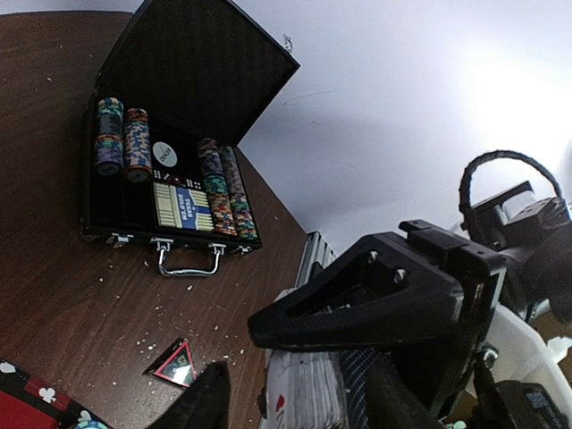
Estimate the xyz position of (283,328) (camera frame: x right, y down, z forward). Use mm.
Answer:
(-4, 39, 106)

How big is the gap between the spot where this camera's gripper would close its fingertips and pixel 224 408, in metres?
0.032

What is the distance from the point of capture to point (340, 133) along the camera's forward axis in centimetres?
65.2

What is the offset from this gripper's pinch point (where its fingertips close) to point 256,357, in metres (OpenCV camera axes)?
(-0.057, 0.146, 0.320)

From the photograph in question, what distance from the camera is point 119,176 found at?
1.060ft

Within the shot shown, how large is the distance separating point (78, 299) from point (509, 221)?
0.398 metres

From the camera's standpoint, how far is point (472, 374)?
0.390 feet

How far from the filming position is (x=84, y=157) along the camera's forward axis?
0.289 meters

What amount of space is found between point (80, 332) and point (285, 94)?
592mm

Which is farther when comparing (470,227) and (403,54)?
(403,54)

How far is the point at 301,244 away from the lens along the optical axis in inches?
27.47

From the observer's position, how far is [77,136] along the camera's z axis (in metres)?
0.307

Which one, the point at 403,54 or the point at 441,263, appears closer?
the point at 441,263

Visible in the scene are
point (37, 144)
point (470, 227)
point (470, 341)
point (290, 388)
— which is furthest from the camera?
point (37, 144)

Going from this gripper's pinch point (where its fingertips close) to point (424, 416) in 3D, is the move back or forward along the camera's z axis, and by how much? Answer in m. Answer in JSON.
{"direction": "back", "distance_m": 0.036}

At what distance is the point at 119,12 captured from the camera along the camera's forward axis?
467mm

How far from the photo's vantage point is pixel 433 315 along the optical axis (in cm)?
9.7

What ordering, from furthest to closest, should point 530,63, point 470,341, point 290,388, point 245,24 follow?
point 530,63 → point 245,24 → point 470,341 → point 290,388

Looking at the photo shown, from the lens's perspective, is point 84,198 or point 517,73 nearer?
point 84,198

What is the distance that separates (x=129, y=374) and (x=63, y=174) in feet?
0.770

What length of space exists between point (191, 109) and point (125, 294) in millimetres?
308

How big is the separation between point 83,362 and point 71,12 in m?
0.571

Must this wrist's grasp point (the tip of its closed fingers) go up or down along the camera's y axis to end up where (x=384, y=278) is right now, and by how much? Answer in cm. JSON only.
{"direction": "up", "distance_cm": 2.8}

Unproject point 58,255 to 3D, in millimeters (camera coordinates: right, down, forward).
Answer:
(-239, 32, 239)

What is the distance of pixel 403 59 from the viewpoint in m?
0.539

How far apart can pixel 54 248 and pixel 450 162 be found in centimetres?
74.2

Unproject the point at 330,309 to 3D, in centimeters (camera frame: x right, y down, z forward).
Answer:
(1.6, 3.9, 13.2)
